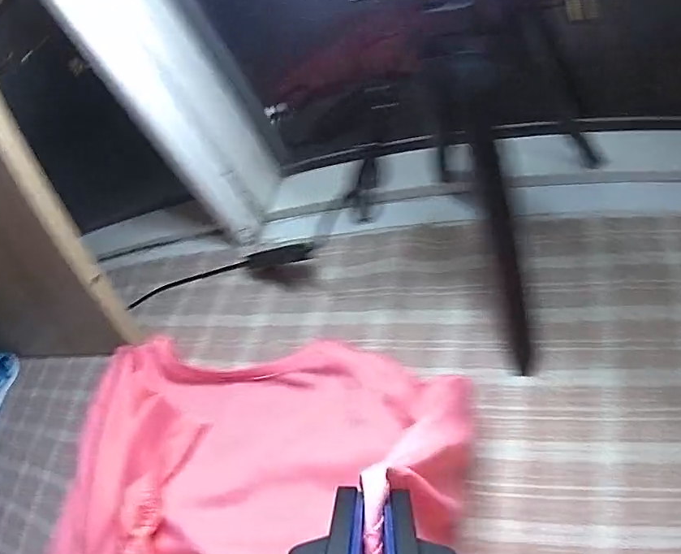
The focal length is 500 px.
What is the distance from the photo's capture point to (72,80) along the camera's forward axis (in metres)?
0.380

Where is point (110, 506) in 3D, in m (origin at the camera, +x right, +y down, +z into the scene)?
(-0.167, 0.155, 0.300)

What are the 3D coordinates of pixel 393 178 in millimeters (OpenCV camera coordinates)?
(42, -81, 402)

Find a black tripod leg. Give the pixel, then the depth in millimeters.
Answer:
(505, 259), 229 millimeters

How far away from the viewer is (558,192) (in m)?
0.332

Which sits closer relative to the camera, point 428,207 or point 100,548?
point 100,548

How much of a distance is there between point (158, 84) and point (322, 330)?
0.224m

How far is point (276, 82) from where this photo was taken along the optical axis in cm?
38.2

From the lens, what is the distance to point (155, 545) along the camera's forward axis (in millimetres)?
275

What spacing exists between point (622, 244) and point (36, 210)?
1.363 ft

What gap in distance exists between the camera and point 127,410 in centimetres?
35.1

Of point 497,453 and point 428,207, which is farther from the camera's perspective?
point 428,207

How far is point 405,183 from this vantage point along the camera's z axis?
39.6 cm

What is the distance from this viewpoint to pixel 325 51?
349mm

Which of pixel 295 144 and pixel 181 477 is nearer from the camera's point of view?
pixel 181 477

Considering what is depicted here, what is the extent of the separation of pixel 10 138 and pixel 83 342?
21.7cm

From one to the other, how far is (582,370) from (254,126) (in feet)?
1.032

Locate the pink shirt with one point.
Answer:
(241,464)

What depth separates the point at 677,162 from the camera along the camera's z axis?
28.9 centimetres
